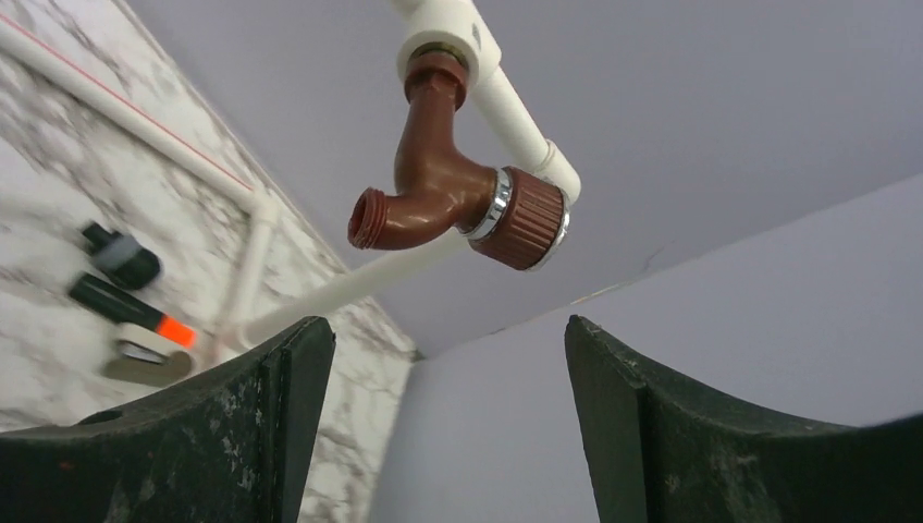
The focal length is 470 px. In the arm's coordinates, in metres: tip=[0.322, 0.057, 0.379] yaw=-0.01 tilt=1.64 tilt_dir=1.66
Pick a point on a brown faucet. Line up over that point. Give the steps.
Brown faucet: pixel (504, 207)
Spot straight below the gripper: below the image
Error right in the image ~ 0.001 m
Error up in the image ~ 0.043 m
Image right, in the arm's axes = (cos(yaw), sin(yaw)) = (cos(-0.01), sin(-0.01)) = (1.000, -0.010)
Image up, in the arm's axes = (-sin(yaw), cos(yaw)) = (0.010, 1.000)
Move = error right * image right + error up * image up = 0.001 * (1.000, -0.010) + 0.043 * (0.010, 1.000) = (0.001, 0.043) m
Goal = tip + move = (0.322, 0.057) + (0.001, 0.043) = (0.323, 0.100) m
Distance to move = sqrt(0.001**2 + 0.043**2) = 0.043 m
Already lined up (within 0.02 m)? 0.043 >= 0.02, so no
